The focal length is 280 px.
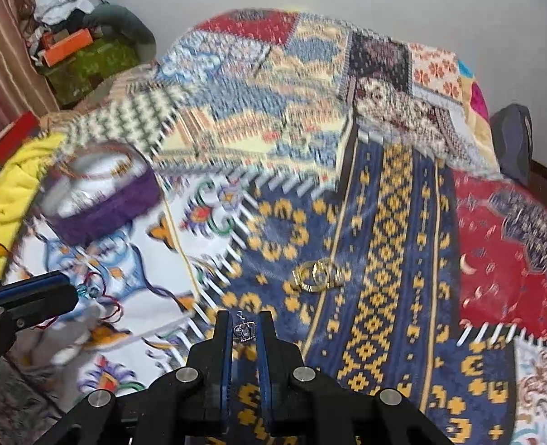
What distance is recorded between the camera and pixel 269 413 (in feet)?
0.21

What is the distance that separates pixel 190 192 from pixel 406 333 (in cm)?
18.3

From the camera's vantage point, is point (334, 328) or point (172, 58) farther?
point (172, 58)

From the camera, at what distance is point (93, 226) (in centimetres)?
18.1

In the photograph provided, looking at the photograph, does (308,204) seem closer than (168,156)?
Yes

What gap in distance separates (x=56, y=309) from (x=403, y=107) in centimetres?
56.6

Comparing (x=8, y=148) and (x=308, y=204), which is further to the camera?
(x=8, y=148)

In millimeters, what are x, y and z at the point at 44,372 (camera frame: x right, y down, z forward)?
(-147, 95, 115)

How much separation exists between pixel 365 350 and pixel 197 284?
10.9 centimetres

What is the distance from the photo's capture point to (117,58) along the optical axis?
1.28 m

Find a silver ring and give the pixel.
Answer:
[244, 331]

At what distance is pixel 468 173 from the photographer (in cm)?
19.2

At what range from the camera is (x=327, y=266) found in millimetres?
182

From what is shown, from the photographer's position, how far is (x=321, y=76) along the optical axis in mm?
506

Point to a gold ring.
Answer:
(316, 277)

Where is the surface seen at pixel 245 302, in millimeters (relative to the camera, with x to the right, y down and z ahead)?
(-17, 48, 163)

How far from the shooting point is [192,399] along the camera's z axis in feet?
0.21

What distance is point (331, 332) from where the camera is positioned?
15.4 cm

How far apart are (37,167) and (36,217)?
0.30 metres
